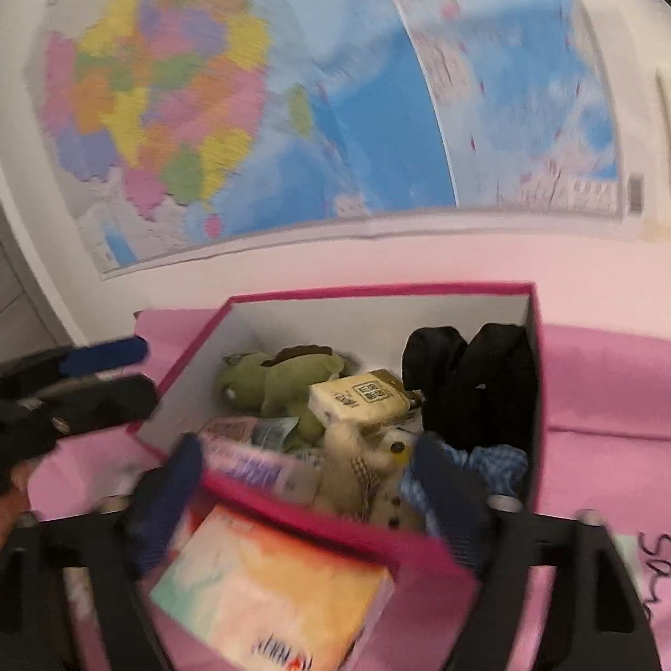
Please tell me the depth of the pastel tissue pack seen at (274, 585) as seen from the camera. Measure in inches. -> Maybe 5.9 in.
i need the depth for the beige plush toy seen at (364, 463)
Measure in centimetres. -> Roughly 19.7 cm.
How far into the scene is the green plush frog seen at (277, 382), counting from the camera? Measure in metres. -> 0.279 m from the camera.
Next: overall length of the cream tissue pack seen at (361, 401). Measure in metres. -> I'd guess 0.077 m.
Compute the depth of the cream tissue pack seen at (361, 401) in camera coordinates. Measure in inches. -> Close to 9.4 in.
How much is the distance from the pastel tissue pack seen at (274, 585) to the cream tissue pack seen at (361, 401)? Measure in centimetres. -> Roughly 14.0 cm in a straight line.
